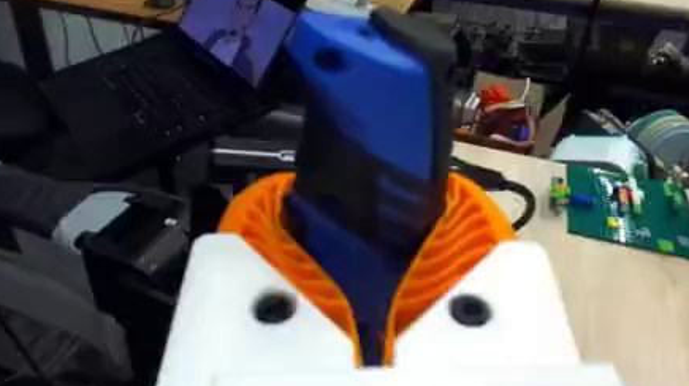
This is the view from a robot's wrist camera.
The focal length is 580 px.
Looking at this photo, is the surface at (160,26) or the surface at (116,73) farther from where the picture was taken? surface at (160,26)
Depth reading at the surface at (664,276)? Answer in metres. No need to be exact. Number only. 0.7
How far off is the surface at (148,279) from whoever took this picture? Answer in metres. No need to be exact. Number only. 0.4
